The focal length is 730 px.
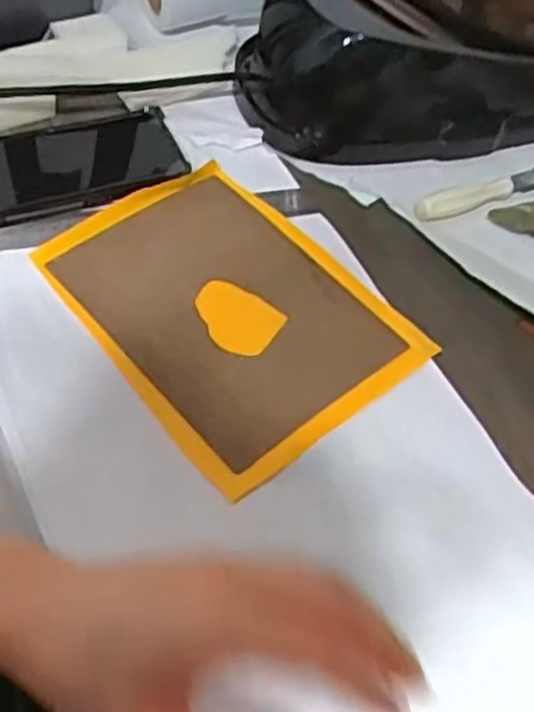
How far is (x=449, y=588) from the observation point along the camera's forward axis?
38.6cm

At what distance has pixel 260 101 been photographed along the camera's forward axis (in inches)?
22.91

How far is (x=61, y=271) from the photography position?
1.567 ft

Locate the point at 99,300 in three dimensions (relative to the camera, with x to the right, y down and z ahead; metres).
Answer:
(-0.108, -0.035, 0.468)

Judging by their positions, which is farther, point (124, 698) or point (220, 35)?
point (220, 35)

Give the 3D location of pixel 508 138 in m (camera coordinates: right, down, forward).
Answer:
(0.184, -0.166, 0.597)

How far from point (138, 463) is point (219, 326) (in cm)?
10.8

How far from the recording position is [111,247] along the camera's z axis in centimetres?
49.0

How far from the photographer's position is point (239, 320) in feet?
1.526

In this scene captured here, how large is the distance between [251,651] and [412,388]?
0.245 meters

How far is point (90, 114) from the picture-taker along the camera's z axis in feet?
1.878

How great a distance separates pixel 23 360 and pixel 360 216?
0.874 feet

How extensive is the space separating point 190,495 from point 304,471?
0.213ft

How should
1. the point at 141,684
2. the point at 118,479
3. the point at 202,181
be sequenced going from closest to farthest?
the point at 141,684 → the point at 118,479 → the point at 202,181

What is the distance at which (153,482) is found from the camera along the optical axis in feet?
1.313

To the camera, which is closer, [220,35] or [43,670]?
[43,670]

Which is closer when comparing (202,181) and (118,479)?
(118,479)

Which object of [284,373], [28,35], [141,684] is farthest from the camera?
[28,35]

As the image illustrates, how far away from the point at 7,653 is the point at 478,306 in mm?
373

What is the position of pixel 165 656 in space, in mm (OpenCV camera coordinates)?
(-35, 104, 246)

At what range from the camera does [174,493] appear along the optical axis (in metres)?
0.398

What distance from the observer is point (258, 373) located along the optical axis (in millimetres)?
449
